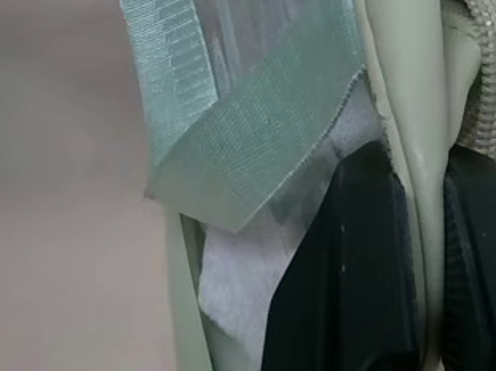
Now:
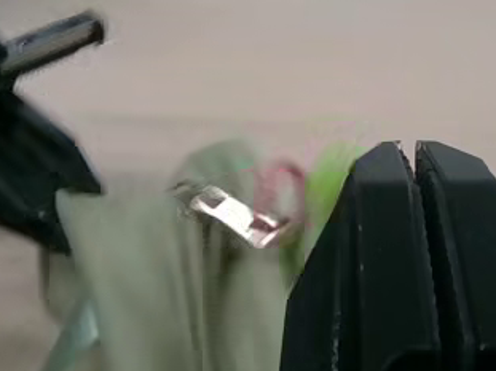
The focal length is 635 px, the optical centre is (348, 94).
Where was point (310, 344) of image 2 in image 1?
on the gripper
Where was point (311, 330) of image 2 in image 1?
on the gripper
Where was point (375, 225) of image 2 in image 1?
on the gripper
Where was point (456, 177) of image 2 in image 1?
on the gripper
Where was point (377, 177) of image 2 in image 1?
on the gripper
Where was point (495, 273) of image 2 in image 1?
on the gripper
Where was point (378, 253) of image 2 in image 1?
on the gripper
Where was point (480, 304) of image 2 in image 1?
on the gripper
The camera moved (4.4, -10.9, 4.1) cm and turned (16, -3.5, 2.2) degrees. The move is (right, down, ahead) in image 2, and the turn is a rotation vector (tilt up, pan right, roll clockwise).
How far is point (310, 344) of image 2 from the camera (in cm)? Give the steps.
In image 1: it moves with the camera, so can't triangulate
Depth by eye ≈ 6.4 cm
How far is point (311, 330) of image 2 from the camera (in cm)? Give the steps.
In image 1: it moves with the camera, so can't triangulate
Depth by eye ≈ 6.5 cm
